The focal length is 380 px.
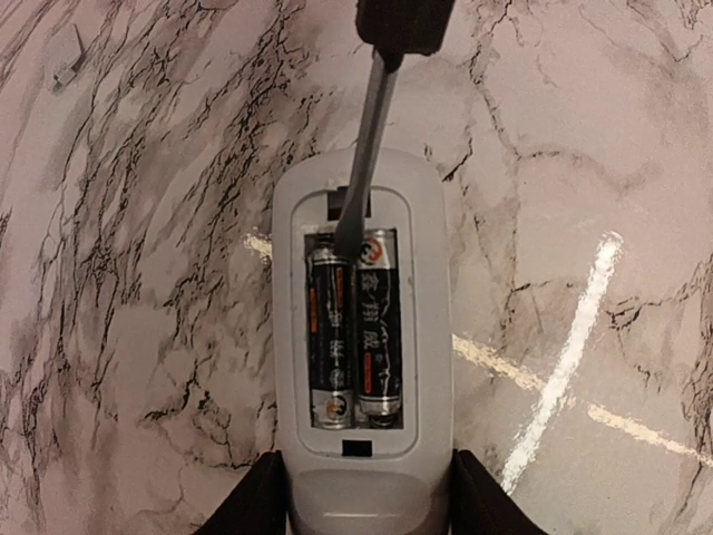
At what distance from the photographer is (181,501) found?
103 mm

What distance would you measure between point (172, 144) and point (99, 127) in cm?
4.8

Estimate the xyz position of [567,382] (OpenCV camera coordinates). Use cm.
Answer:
(5.9, 3.1, 9.5)

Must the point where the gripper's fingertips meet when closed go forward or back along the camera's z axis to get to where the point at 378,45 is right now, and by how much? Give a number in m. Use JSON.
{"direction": "back", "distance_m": 0.048}

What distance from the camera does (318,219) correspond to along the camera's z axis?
86 mm

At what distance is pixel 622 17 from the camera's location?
10.7 centimetres

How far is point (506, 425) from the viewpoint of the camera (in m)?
0.095

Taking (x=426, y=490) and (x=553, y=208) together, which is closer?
(x=426, y=490)

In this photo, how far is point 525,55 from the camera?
109 mm

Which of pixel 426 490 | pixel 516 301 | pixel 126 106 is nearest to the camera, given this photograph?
pixel 426 490

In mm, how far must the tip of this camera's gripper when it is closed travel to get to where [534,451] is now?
48

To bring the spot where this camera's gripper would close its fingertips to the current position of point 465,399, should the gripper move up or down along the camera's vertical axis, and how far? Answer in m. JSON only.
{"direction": "up", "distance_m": 0.019}

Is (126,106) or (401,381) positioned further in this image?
(126,106)

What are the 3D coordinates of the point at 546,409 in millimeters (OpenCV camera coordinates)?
(52, 38, 95)

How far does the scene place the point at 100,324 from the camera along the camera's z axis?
0.375ft

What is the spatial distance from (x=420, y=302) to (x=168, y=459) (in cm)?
9.9

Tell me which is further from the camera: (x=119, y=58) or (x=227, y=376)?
(x=119, y=58)

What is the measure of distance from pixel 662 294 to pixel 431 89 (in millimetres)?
100

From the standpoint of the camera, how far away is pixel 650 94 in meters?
0.102

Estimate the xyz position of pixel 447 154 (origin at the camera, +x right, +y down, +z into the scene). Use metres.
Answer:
(0.025, -0.036, 0.108)

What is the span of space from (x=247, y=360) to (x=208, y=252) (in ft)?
0.118

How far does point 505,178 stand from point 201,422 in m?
0.120

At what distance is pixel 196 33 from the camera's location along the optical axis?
12.7cm

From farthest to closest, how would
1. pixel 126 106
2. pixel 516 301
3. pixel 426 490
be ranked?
1. pixel 126 106
2. pixel 516 301
3. pixel 426 490

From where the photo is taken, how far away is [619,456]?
8.9 centimetres

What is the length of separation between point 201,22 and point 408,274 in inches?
5.65

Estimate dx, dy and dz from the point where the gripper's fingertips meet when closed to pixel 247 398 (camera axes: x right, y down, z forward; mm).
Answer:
(-36, -16, 12)
